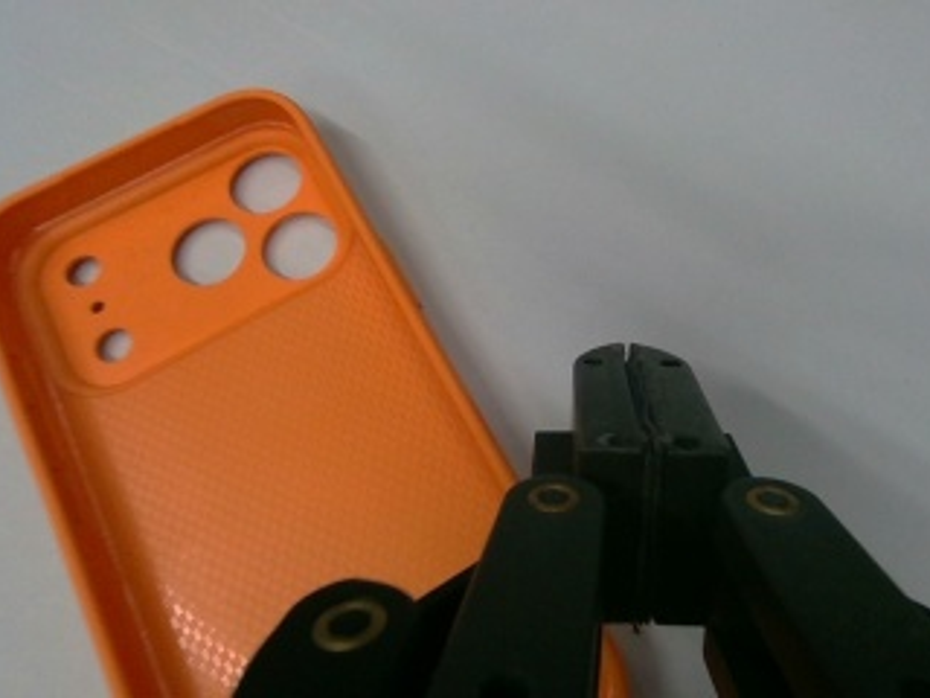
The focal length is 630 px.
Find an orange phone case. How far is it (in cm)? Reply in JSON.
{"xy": [265, 458], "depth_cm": 12.6}
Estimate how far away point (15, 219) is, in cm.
13.8
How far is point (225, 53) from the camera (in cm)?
16.2
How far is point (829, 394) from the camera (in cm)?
12.8
